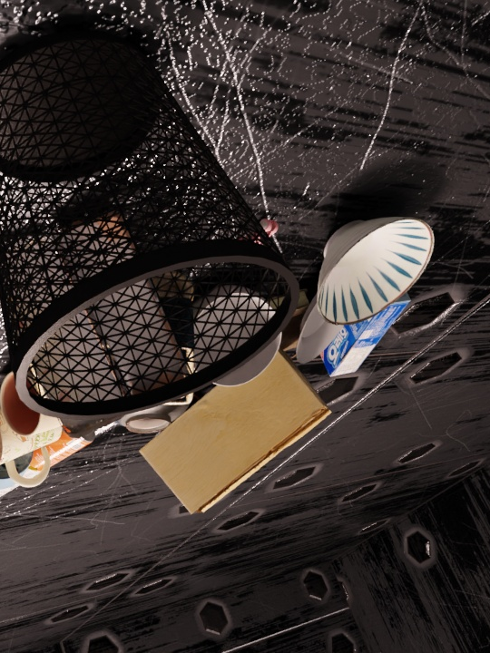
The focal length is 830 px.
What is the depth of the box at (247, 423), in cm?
120.7
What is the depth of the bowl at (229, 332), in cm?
110.4
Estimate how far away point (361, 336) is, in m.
1.302
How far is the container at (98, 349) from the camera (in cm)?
98.3
